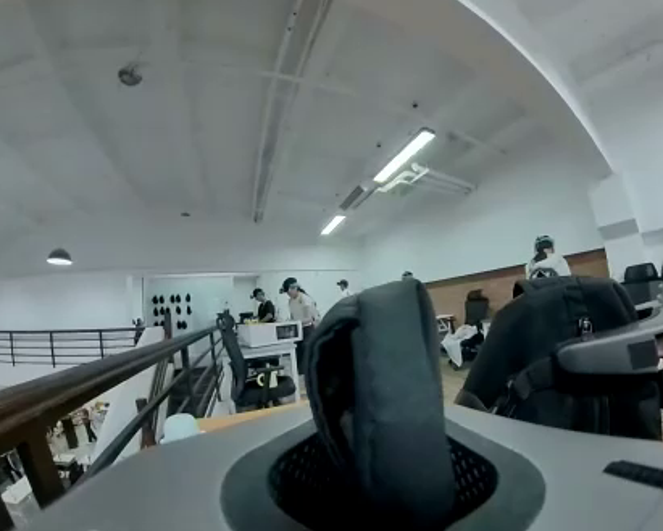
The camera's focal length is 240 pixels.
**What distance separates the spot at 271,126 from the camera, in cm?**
around 310 cm

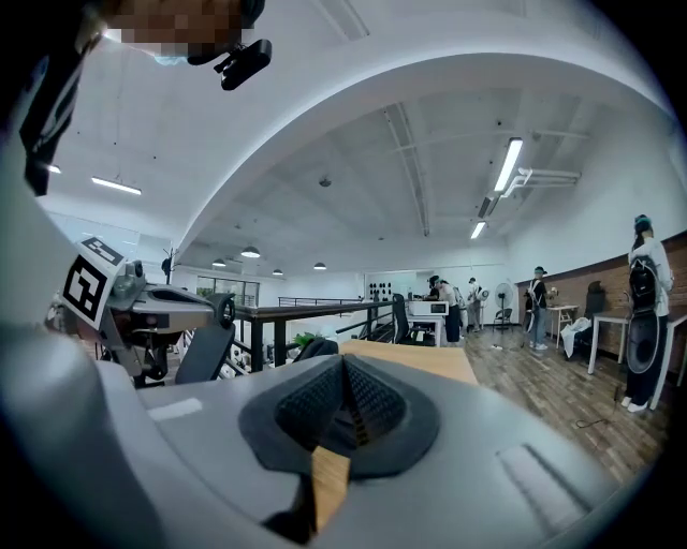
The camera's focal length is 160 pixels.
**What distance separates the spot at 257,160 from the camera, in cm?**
around 109 cm

